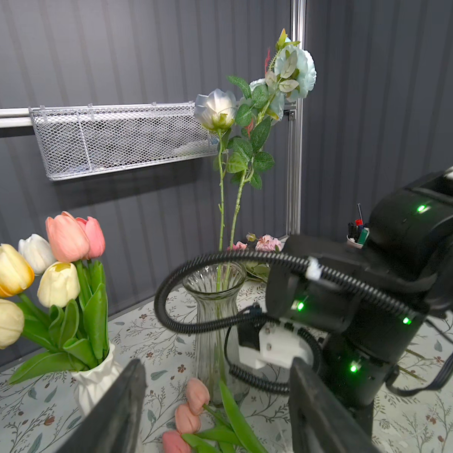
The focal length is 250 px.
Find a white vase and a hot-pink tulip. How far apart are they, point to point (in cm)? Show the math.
White vase: pixel (94, 381), depth: about 29.3 cm
Hot-pink tulip: pixel (90, 225), depth: about 27.1 cm
Gap across the image: about 16.8 cm
Depth gap = 29.3 - 27.1 = 2.2 cm
Distance = sqrt(gap across the image^2 + depth gap^2) = sqrt(16.8^2 + 2.2^2) = 16.9 cm
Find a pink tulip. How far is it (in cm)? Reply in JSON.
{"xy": [67, 238], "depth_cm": 23.7}
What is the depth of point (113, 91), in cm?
54.7
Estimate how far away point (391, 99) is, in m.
0.663
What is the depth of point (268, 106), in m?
0.446
